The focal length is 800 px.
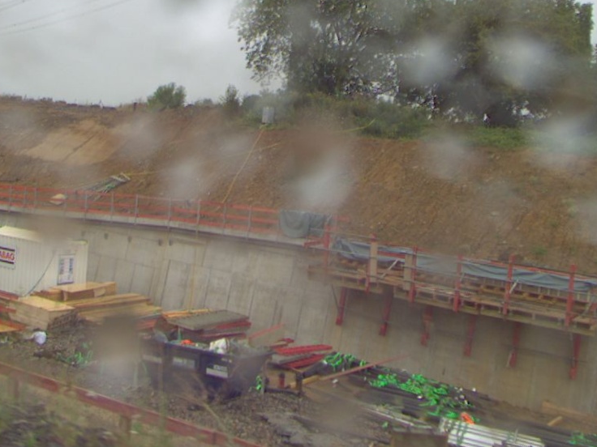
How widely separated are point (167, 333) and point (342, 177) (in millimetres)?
20726

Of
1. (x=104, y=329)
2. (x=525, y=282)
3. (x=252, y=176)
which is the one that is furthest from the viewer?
(x=252, y=176)

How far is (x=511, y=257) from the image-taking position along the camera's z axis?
28710 millimetres

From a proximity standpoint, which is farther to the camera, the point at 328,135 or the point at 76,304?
the point at 328,135

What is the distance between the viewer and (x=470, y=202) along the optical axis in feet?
127

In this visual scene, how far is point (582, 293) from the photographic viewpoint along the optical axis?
29.8m

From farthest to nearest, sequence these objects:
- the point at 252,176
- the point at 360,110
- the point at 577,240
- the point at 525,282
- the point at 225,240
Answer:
the point at 360,110 > the point at 252,176 > the point at 225,240 > the point at 577,240 > the point at 525,282

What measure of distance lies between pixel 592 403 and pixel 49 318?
19.7m

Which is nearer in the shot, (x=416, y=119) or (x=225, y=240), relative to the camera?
(x=225, y=240)

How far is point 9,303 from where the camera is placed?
33.1m

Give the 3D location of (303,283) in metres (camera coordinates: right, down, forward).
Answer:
(0.17, 2.51, 35.74)

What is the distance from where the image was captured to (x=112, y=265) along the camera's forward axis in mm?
41538

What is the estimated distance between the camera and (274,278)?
3654cm

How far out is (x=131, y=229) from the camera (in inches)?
1627

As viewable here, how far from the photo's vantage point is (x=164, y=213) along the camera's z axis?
43551mm

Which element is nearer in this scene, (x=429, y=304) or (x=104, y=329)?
(x=104, y=329)

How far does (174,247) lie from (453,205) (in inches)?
537

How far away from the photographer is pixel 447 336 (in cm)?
3232

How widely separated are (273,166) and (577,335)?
21.1 meters

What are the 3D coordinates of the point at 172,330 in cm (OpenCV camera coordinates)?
(-391, 319, 2453)

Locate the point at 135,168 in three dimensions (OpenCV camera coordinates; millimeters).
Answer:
(-10504, -3383, 50284)

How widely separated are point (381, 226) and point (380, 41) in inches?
1243

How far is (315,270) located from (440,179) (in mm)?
11301
